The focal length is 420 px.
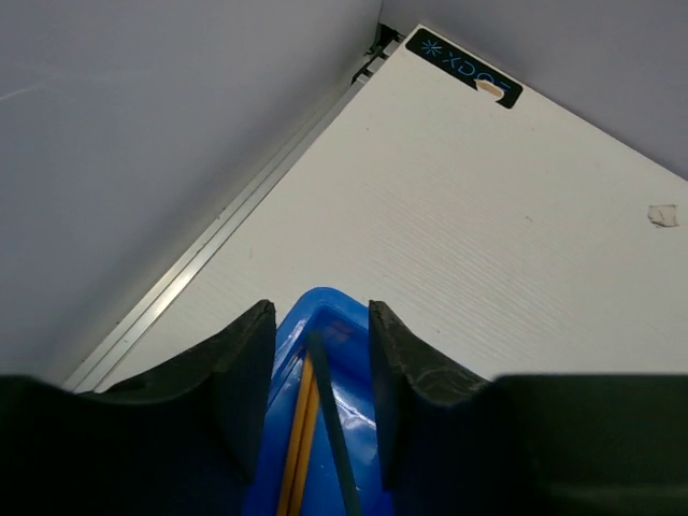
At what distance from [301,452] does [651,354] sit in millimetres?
256

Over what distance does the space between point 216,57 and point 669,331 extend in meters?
0.359

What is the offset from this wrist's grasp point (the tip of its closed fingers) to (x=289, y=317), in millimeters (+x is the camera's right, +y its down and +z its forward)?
(-15, 8, 36)

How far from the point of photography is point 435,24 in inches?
15.31

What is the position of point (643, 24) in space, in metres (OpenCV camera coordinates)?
(0.224, -0.173, 0.305)

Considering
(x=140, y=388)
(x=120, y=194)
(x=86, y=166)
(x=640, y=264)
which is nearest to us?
(x=140, y=388)

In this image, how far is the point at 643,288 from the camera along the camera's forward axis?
1.040 ft

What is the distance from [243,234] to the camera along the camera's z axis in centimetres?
28.8

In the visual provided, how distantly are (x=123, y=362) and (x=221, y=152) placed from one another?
0.151 meters

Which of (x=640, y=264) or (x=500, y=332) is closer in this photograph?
(x=500, y=332)

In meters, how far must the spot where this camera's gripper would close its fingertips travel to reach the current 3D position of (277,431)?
0.124

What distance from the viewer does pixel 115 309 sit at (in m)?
0.278

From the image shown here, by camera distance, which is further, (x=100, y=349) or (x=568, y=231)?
(x=568, y=231)

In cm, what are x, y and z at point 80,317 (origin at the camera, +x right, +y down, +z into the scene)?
(-15.6, 3.4, 25.5)

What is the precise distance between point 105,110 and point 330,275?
16.0 centimetres

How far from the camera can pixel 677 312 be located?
314mm

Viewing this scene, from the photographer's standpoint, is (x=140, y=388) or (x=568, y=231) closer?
(x=140, y=388)

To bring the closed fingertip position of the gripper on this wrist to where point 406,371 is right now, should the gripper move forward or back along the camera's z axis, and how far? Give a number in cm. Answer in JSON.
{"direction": "back", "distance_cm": 6.6}

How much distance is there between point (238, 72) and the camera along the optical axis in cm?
25.4

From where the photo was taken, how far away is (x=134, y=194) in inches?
9.23

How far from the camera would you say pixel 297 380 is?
25.2 cm

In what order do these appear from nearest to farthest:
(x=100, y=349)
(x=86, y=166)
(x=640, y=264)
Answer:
(x=86, y=166), (x=100, y=349), (x=640, y=264)

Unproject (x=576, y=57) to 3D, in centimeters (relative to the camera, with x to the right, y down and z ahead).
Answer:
(20.0, -17.0, 34.6)

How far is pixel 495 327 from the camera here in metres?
0.288

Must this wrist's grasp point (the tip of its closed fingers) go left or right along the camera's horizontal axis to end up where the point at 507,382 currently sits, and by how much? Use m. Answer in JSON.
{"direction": "right", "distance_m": 0.020}

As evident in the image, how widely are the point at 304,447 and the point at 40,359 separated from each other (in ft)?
0.531

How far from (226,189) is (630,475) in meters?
0.316
